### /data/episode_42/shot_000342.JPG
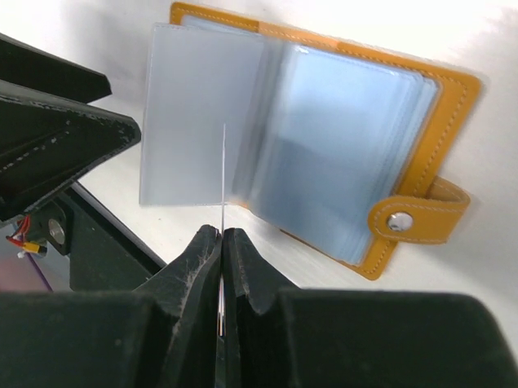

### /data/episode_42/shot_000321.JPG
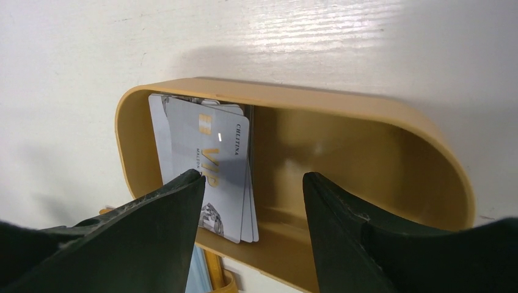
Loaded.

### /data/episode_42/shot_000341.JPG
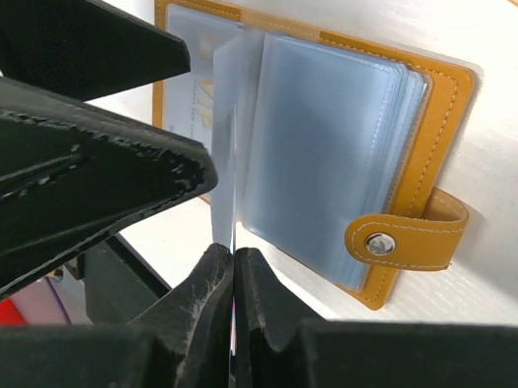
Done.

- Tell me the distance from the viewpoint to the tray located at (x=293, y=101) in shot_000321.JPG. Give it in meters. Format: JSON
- {"value_m": 0.117}
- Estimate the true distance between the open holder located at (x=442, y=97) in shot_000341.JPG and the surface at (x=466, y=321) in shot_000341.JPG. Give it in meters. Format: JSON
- {"value_m": 0.088}
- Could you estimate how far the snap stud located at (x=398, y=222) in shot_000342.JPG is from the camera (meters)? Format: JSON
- {"value_m": 0.144}
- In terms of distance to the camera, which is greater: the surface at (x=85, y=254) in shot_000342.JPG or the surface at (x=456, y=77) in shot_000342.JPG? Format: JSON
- {"value": "surface at (x=85, y=254) in shot_000342.JPG"}
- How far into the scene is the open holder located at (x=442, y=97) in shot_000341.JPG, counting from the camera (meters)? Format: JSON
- {"value_m": 0.140}
